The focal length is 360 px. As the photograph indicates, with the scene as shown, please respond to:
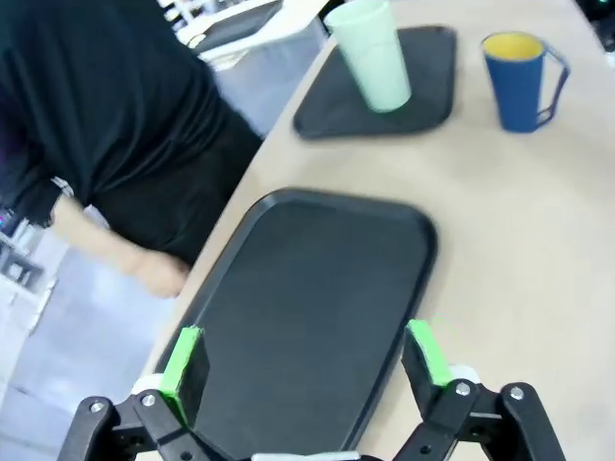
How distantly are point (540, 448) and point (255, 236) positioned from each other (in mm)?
433

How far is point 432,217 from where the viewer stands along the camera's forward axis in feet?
1.249

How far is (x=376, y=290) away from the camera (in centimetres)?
35.6

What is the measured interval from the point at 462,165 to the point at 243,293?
1.019ft

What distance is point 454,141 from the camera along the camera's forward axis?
43.1cm

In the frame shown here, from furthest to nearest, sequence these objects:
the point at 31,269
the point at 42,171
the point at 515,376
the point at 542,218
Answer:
1. the point at 31,269
2. the point at 42,171
3. the point at 542,218
4. the point at 515,376

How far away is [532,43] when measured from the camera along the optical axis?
321 millimetres

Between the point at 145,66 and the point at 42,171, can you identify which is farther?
the point at 145,66

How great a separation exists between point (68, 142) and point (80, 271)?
7.868 ft

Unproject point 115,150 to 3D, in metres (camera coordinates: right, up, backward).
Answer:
(-0.299, 0.125, -0.491)

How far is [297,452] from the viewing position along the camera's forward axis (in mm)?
290

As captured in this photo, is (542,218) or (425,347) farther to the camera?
(542,218)

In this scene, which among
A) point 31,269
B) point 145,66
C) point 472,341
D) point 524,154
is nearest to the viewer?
point 472,341

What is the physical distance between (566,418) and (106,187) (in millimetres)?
659

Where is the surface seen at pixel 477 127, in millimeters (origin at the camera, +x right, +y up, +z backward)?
(227, 138, -428)

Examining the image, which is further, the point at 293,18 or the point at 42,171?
the point at 293,18

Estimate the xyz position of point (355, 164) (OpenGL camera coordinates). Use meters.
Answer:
(0.066, 0.090, -0.479)

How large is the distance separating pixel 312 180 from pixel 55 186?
0.414m

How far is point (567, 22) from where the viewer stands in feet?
1.608

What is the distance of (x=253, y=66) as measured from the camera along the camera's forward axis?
3.122 meters

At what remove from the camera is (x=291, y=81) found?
8.555 feet

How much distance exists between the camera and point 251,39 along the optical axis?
40.11 inches

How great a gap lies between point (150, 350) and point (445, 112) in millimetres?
1710
